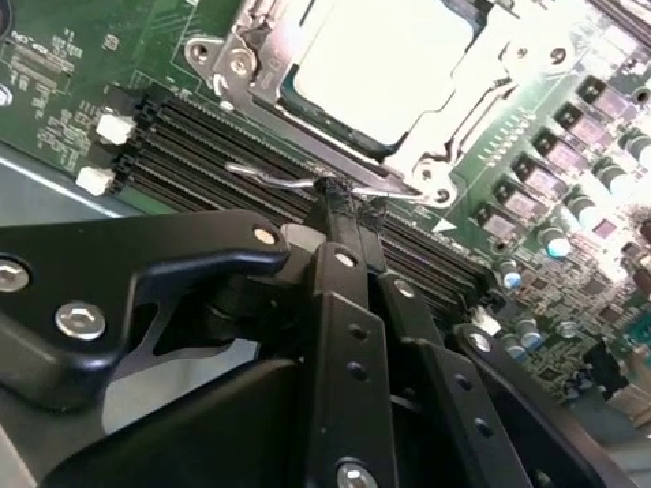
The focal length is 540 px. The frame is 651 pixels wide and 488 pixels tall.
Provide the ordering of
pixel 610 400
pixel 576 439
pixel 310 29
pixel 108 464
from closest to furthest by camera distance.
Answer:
1. pixel 108 464
2. pixel 576 439
3. pixel 310 29
4. pixel 610 400

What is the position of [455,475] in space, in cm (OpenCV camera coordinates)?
(1.8, 3.2, 7.5)

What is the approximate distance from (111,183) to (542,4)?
0.467ft

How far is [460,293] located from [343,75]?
9.6cm

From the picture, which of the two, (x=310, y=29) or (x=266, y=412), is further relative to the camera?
(x=310, y=29)

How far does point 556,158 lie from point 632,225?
4.7 cm

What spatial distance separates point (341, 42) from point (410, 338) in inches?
3.72

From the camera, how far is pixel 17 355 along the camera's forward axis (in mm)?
65

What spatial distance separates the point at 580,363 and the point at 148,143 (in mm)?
198

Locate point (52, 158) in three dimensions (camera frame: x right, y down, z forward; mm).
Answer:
(-96, -30, 186)

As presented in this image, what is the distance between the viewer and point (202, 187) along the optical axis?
0.617 ft

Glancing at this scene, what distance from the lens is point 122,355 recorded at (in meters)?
0.071

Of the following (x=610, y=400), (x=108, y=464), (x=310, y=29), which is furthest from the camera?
(x=610, y=400)

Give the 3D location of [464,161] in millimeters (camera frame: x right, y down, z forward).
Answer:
(47, -28, 187)

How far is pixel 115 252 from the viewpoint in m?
0.086

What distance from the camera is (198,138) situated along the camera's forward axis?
18.1 centimetres

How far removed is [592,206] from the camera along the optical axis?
18.6 centimetres

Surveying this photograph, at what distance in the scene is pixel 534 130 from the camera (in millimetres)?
181

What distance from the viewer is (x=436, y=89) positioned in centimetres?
16.7

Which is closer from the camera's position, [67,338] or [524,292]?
[67,338]

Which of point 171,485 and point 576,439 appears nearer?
point 171,485

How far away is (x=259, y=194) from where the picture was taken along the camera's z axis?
7.48 inches

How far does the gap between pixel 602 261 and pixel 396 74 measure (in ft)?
0.362
